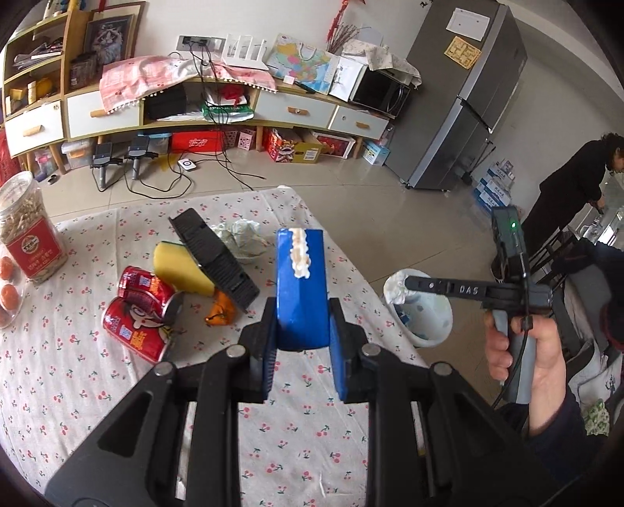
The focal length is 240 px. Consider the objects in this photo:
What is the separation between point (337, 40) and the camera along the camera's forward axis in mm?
1025

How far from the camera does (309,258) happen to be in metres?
0.110

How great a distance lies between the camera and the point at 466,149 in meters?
1.551

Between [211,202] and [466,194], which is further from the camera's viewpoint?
[466,194]

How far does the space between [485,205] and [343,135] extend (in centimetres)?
224.6

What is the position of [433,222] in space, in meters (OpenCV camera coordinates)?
(0.876, -0.152, 1.432)

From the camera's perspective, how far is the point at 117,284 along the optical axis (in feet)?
0.849

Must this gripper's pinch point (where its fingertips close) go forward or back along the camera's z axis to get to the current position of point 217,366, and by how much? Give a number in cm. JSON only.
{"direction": "back", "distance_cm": 6.6}

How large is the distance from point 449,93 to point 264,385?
179.2 cm

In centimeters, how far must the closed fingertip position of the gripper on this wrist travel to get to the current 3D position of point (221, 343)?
19.6

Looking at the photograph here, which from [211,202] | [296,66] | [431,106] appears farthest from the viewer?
[431,106]

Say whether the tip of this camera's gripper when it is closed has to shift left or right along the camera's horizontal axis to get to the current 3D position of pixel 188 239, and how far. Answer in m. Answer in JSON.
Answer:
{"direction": "left", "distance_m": 0.116}

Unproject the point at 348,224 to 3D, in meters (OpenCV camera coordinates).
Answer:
(0.208, -0.095, 1.074)

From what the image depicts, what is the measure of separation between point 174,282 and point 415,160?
1713mm

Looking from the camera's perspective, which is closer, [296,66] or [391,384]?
[391,384]

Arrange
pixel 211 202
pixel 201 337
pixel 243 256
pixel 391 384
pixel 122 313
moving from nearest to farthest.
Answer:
pixel 391 384 < pixel 122 313 < pixel 201 337 < pixel 243 256 < pixel 211 202

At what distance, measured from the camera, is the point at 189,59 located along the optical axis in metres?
0.731

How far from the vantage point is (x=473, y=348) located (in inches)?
31.71

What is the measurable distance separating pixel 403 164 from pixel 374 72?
2.515ft

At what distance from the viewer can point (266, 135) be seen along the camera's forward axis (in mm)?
1216

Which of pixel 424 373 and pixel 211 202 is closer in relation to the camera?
pixel 424 373

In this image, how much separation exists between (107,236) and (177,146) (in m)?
0.903

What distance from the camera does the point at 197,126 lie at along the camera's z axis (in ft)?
3.280

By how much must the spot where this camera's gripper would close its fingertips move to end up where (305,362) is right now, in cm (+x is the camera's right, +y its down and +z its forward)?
(0.5, 12.0, 15.9)

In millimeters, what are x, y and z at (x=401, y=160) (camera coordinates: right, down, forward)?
(747, -638, 1609)

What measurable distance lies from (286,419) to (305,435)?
0.033 m

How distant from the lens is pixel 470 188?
271.9 centimetres
